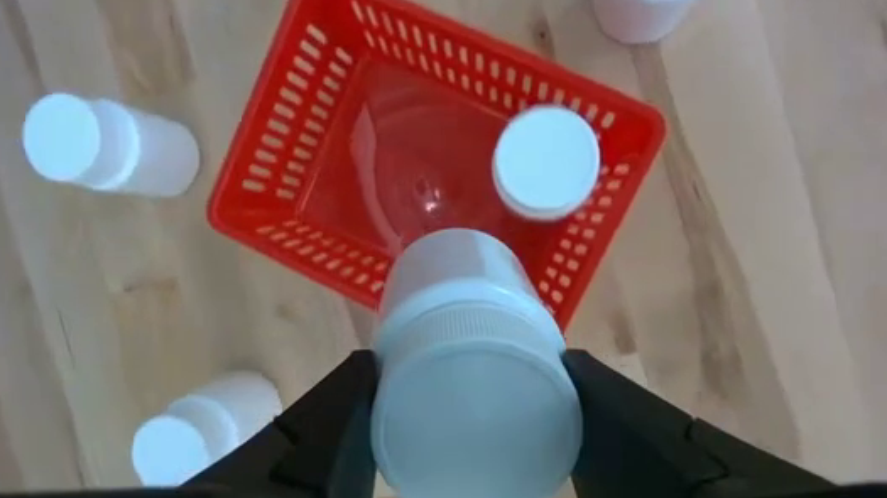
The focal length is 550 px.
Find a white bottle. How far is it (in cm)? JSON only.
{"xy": [102, 146], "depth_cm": 22.1}
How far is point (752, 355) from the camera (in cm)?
25.2
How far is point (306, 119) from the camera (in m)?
0.251
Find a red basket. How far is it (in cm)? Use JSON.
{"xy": [391, 90], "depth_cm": 26.6}
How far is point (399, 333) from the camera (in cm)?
9.9
